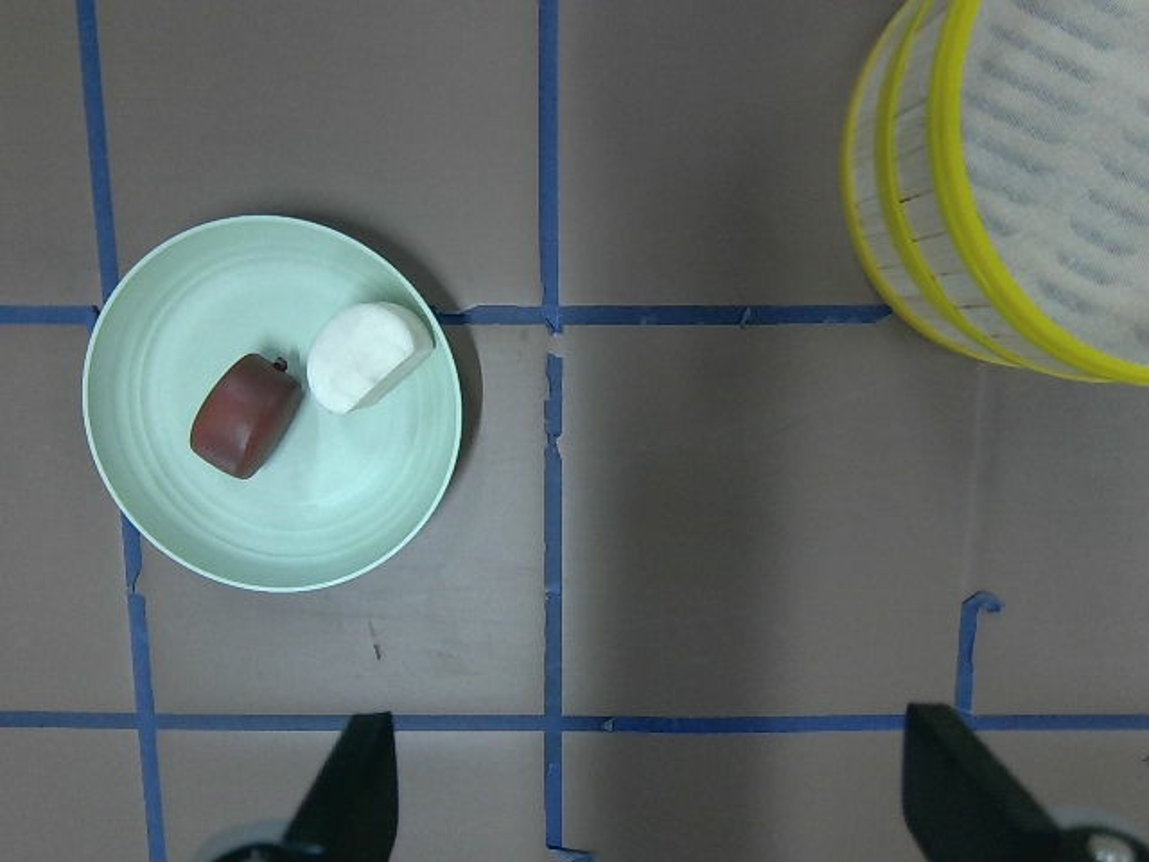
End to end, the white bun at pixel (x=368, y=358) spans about 6.5 cm.
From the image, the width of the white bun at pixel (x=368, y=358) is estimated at 4.3 cm.
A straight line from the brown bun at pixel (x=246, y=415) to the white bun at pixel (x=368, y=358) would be 7.0 cm long.
